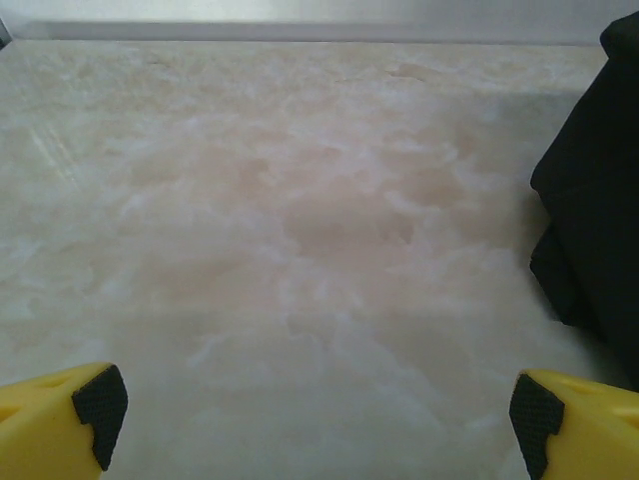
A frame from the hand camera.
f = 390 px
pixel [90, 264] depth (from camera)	20 cm
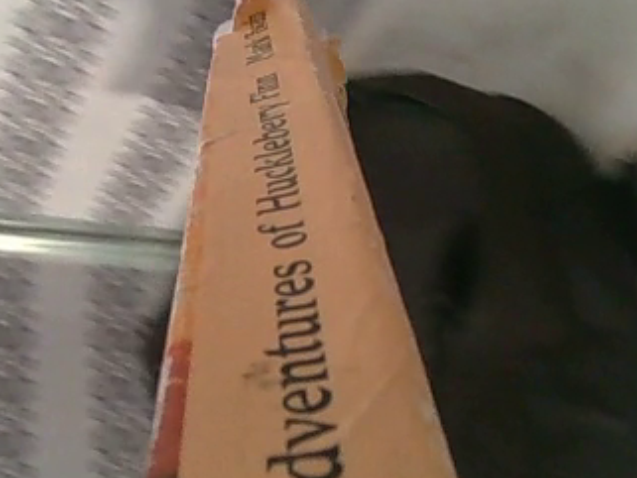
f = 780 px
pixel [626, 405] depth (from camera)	34 cm
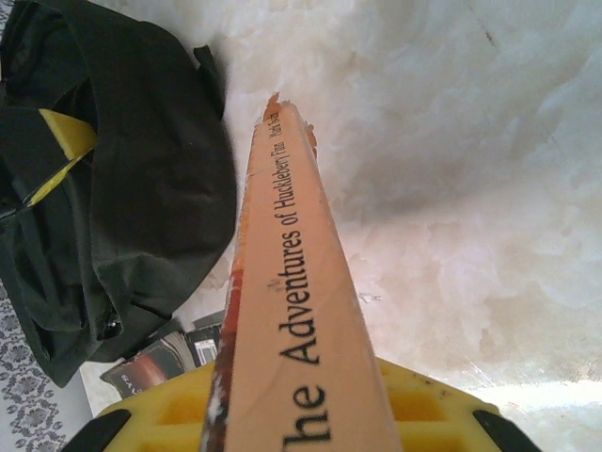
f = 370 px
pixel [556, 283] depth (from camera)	18 cm
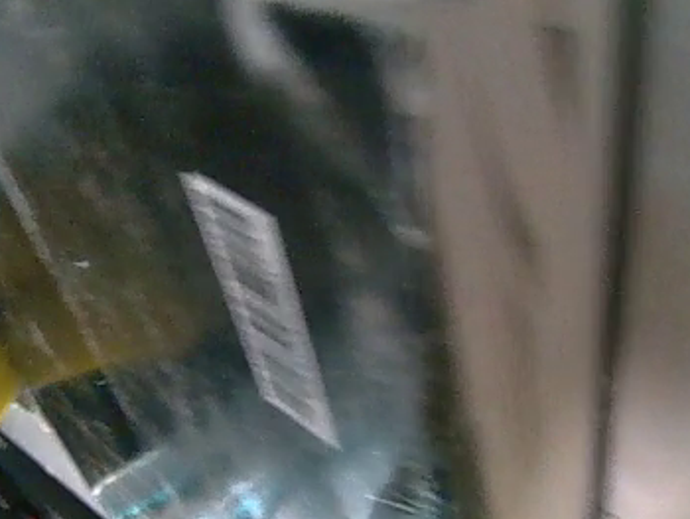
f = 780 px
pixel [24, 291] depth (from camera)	13 cm
